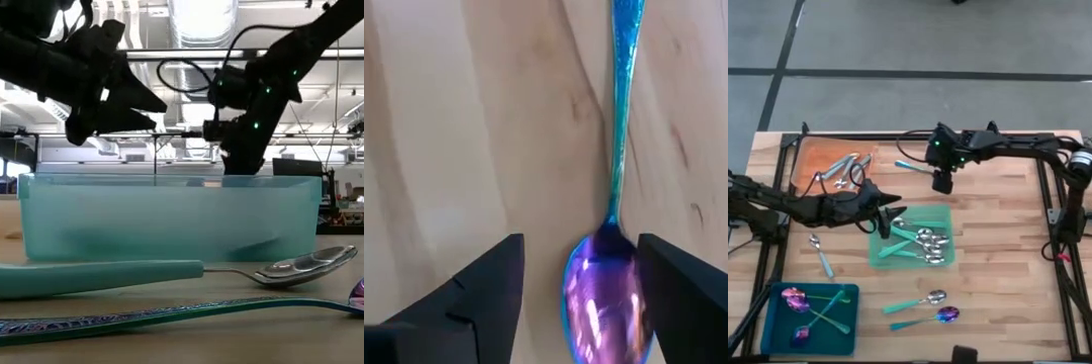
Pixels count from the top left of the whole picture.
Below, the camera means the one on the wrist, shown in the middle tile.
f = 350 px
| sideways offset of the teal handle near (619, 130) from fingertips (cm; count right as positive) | 2 |
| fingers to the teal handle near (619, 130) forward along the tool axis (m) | 0.08 |
